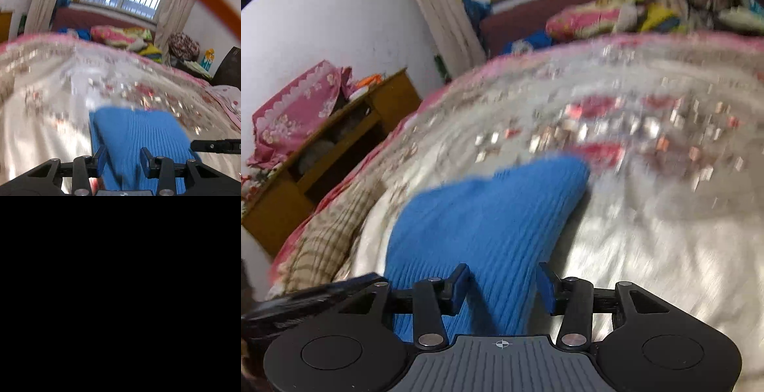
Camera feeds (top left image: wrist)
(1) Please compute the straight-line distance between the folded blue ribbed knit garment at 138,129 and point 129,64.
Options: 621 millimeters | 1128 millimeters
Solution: 621 millimeters
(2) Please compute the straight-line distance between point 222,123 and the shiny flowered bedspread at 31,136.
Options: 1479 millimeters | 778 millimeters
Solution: 778 millimeters
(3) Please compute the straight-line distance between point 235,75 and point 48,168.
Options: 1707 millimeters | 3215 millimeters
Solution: 1707 millimeters
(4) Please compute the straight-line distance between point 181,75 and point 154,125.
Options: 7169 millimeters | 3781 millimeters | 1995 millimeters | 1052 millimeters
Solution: 1052 millimeters
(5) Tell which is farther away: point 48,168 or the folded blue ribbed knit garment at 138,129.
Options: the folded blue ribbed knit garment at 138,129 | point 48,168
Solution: the folded blue ribbed knit garment at 138,129
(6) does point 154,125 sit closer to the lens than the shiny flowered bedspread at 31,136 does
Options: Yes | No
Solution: No
